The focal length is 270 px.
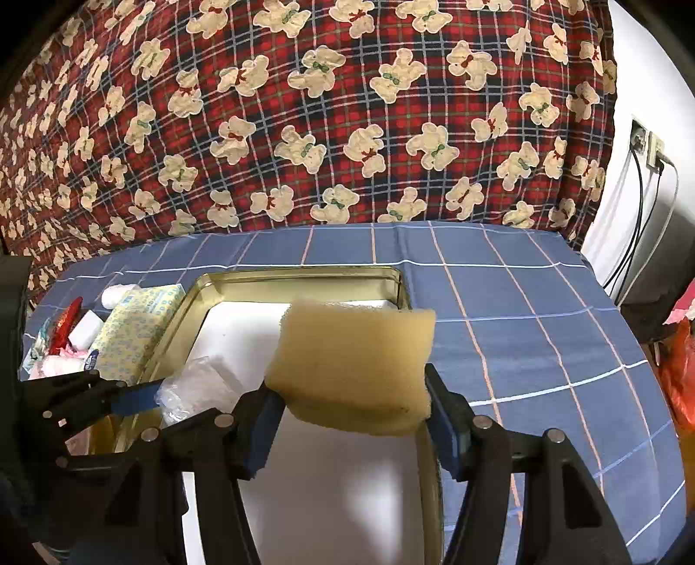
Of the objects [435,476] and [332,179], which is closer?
[435,476]

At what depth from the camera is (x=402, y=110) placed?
285 mm

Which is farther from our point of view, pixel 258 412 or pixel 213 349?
pixel 213 349

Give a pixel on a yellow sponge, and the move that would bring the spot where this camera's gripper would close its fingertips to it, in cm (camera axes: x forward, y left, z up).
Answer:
(354, 363), offset (-3.6, 0.0, 1.4)

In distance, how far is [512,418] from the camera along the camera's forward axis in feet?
0.546

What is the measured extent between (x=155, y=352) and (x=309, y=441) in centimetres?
13.5

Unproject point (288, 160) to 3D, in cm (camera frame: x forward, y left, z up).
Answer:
(33.5, 8.9, 19.7)

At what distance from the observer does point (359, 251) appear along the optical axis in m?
0.343

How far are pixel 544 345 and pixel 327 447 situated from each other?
222mm

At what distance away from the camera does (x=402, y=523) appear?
115 millimetres

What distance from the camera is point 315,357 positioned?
9.6 centimetres

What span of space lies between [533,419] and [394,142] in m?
0.361

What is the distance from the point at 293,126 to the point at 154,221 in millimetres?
303

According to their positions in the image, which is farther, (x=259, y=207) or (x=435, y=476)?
(x=259, y=207)

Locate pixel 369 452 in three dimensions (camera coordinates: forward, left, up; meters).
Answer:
(0.154, -0.012, -0.100)

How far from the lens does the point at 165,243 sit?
394mm

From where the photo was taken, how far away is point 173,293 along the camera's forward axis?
0.212 meters

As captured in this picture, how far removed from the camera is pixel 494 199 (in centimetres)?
36.2
